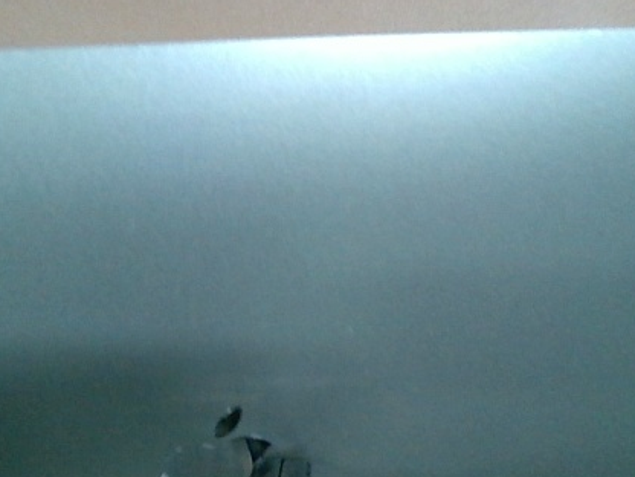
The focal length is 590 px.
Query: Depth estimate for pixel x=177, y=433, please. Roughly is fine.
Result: 16cm
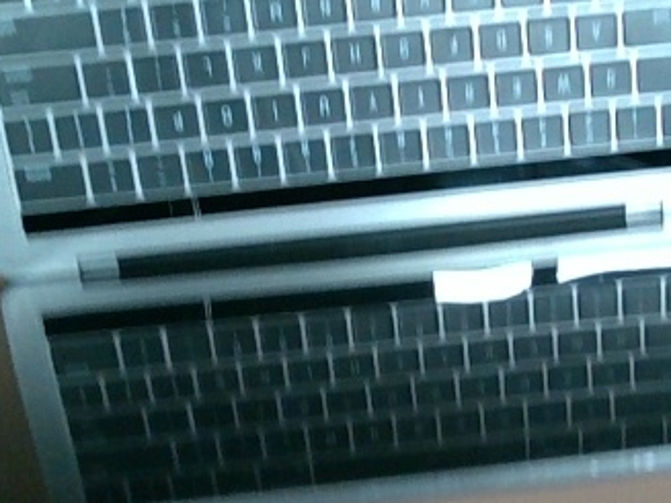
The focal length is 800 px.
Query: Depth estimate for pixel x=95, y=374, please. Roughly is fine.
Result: 31cm
